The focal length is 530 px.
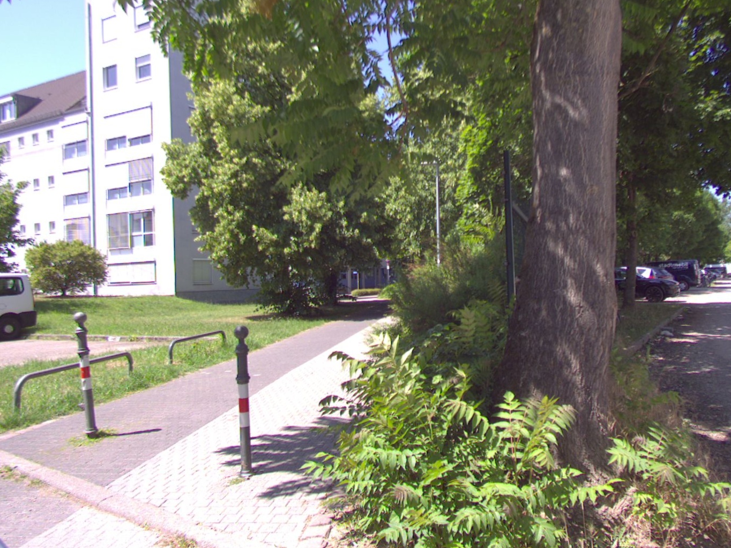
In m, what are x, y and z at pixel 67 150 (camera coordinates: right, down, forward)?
(-19.98, -8.08, 37.33)

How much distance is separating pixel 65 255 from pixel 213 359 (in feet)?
79.8

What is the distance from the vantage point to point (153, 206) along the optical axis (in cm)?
3315

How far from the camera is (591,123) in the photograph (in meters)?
2.73

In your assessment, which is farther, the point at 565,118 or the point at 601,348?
the point at 601,348

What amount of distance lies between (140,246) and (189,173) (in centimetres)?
1722

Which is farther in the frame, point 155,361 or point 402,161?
point 155,361

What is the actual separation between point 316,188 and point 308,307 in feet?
14.4

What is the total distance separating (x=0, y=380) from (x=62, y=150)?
35063mm

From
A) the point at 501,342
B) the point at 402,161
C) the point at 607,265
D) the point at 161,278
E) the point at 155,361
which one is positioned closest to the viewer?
the point at 607,265

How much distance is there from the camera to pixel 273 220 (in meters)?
18.3

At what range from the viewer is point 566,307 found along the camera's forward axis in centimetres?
270

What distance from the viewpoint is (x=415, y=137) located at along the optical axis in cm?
384

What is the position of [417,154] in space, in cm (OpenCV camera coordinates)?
(39, -86, 391)

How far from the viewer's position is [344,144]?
4395 mm

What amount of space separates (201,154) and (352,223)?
19.7 feet

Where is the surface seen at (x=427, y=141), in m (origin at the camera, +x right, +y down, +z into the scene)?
(0.47, -0.96, 3.94)

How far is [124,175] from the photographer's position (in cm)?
3426

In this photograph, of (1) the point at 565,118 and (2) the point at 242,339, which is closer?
(1) the point at 565,118

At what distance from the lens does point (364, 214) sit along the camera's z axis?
18514 millimetres

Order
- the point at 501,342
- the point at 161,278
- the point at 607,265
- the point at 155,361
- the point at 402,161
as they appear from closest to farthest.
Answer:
1. the point at 607,265
2. the point at 402,161
3. the point at 501,342
4. the point at 155,361
5. the point at 161,278

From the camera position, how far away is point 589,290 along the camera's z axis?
265 centimetres

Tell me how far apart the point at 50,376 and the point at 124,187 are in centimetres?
2930
